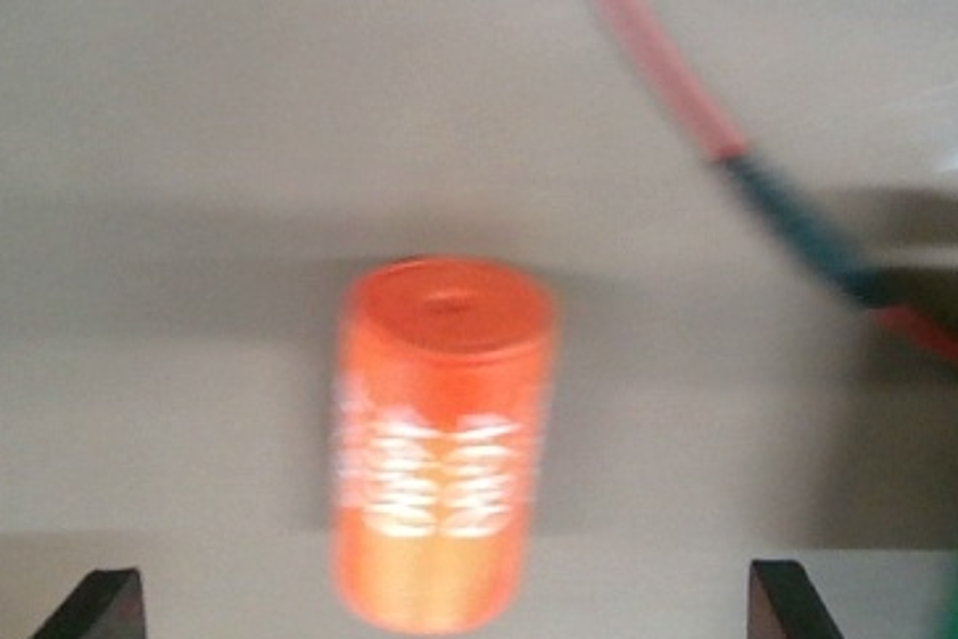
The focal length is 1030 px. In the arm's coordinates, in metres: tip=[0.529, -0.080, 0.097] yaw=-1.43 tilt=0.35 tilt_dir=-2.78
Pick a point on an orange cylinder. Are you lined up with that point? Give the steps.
Orange cylinder: pixel (447, 336)
Spot straight below the gripper: (445, 376)
Error right in the image ≈ 0.001 m
Error up in the image ≈ 0.005 m
Image right, in the arm's axes = (cos(yaw), sin(yaw)) = (cos(-1.43), sin(-1.43)) = (0.140, -0.990)
Image up, in the arm's axes = (-sin(yaw), cos(yaw)) = (0.990, 0.140)
Move = error right × image right + error up × image up = 0.001 × (0.140, -0.990) + 0.005 × (0.990, 0.140) = (0.005, 0.000) m
Goal = tip + move = (0.529, -0.080) + (0.005, 0.000) = (0.534, -0.080) m
Distance to move = √(0.005² + 0.000²) = 0.005 m
Lined up (within 0.02 m)? 0.005 < 0.02, so yes
